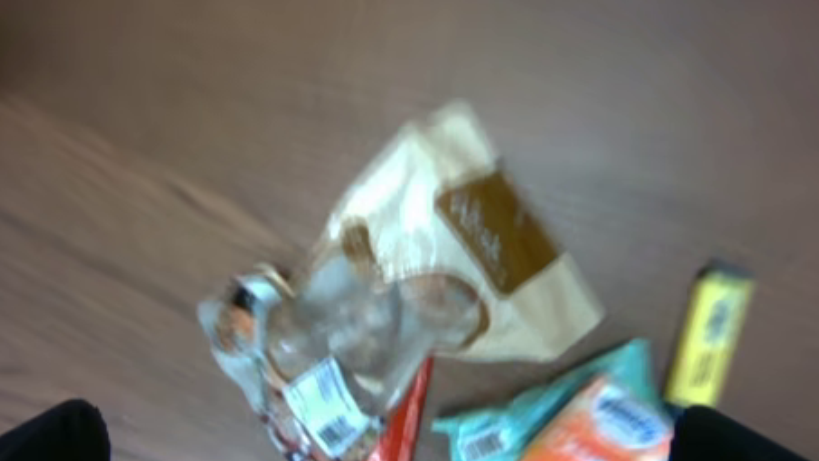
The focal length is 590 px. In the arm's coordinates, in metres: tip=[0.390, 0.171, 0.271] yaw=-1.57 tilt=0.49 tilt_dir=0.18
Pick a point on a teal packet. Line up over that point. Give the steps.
Teal packet: at (489, 431)
Going straight down, the gripper lands at: (433, 300)
Offset right in the image ≈ 0.032 m
Offset up in the image ≈ -0.077 m
Image right, in the arm's axes = (cos(yaw), sin(yaw)) = (cos(-1.57), sin(-1.57)) = (0.001, -1.000)
Image up, in the arm's axes = (-sin(yaw), cos(yaw)) = (1.000, 0.001)
Move = offset right · image right + offset up · image up = 0.032 · (0.001, -1.000) + (-0.077) · (1.000, 0.001) = (-0.077, -0.032) m
New position = tip + move = (0.390, 0.171) + (-0.077, -0.032) = (0.313, 0.139) m
Length of the move = √((-0.077)² + (-0.032)²) = 0.083 m
Lined up to begin with (within 0.02 m)? 0.083 ≥ 0.02, so no
